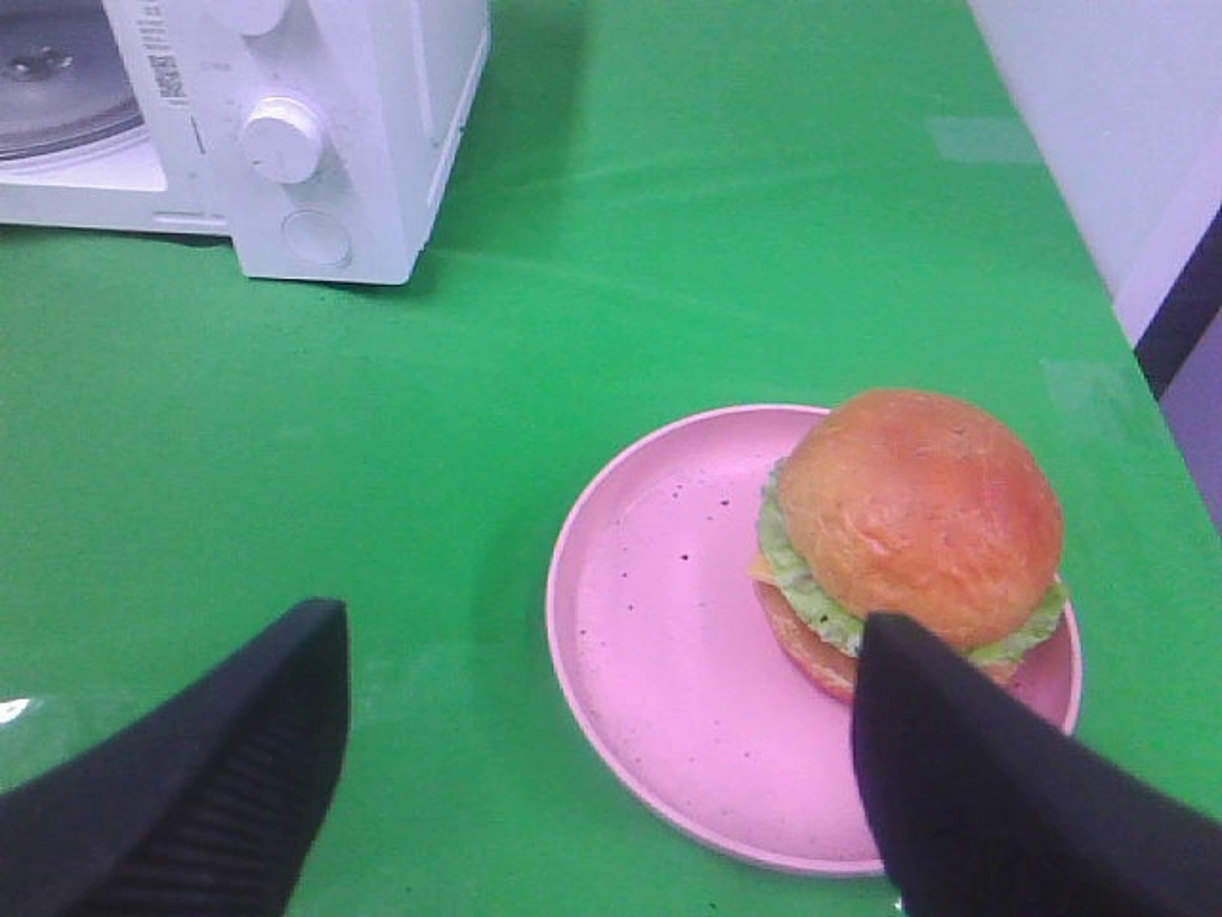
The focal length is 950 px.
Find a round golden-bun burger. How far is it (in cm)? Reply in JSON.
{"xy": [915, 541], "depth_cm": 32.4}
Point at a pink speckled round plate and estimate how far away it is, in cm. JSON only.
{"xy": [688, 669], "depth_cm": 39.5}
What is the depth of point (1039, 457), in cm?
47.8
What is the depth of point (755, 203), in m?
0.61
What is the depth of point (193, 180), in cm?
48.4
